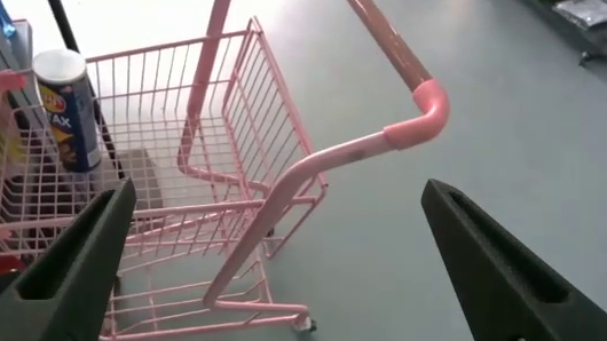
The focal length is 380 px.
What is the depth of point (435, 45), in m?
1.996
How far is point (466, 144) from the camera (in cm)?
163.3
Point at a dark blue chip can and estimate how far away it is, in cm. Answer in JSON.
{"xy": [66, 110], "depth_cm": 54.2}
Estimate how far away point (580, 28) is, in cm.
204.3
